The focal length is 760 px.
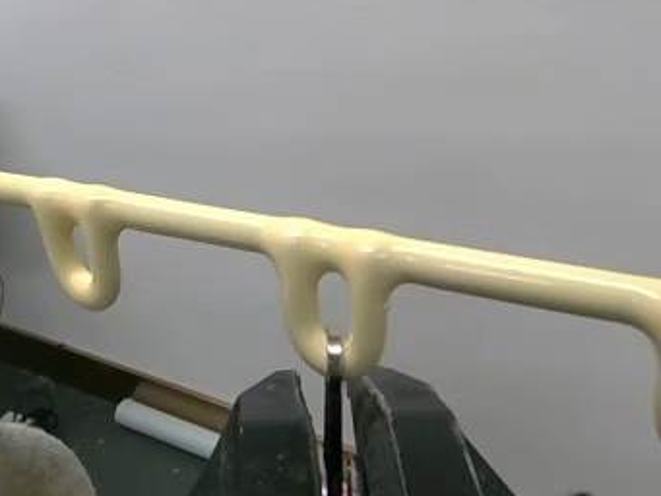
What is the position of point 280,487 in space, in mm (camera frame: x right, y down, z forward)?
(-5, 23, 70)

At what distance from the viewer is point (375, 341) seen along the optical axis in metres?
0.094

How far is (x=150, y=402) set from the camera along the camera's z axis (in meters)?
1.199

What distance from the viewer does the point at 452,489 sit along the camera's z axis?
71mm

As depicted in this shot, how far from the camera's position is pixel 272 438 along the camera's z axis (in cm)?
7.6

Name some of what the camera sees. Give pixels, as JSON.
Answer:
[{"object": "clip", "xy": [334, 489]}]

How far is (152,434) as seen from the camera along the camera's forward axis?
45.78 inches

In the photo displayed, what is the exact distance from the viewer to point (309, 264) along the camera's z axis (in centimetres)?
9.4

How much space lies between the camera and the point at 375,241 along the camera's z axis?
0.092 meters

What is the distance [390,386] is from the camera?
3.40 inches
